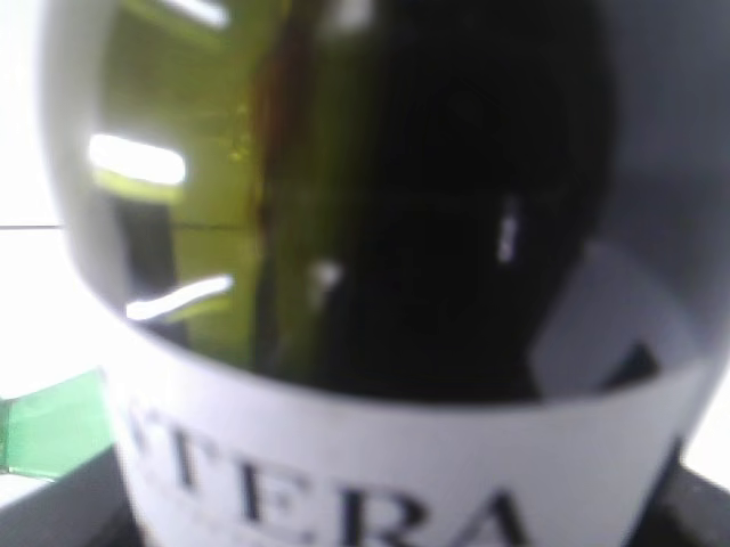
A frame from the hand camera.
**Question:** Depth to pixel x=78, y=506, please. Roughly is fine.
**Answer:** 3 in.

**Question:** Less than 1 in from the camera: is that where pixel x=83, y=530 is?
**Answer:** No.

